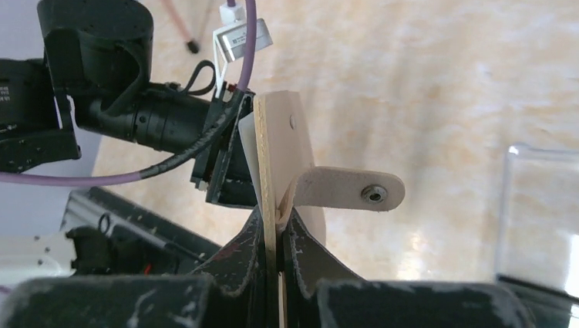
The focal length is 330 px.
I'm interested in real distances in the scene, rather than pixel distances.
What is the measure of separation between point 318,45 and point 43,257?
1.593ft

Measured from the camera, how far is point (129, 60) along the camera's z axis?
24.8cm

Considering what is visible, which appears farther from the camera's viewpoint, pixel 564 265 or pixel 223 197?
pixel 564 265

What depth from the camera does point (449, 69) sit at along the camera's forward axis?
39.1 cm

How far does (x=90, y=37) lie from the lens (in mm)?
221

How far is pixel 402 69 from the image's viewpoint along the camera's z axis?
0.420 metres

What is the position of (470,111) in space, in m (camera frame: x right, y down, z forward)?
(0.203, -0.059, 0.373)

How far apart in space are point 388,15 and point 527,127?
221 millimetres

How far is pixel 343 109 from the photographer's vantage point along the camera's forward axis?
45.3 centimetres

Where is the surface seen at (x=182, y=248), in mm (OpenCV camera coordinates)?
(-185, 146, 571)

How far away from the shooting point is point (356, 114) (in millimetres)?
442

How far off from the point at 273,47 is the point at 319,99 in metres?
0.133

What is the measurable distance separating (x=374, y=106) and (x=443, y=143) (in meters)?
0.098

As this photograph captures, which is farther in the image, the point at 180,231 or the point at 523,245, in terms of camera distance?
the point at 180,231

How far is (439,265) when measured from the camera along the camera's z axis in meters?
0.365

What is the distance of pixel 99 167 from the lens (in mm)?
736

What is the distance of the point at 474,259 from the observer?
0.349 meters

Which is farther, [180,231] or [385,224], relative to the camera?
[180,231]

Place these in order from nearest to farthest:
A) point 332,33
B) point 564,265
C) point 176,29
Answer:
point 564,265 → point 332,33 → point 176,29

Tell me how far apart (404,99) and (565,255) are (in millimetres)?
226

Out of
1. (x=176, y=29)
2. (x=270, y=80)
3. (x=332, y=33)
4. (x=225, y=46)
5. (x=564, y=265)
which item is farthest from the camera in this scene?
(x=176, y=29)

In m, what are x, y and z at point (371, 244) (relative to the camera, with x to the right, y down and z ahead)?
(0.099, 0.098, 0.407)

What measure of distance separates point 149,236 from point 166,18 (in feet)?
1.467
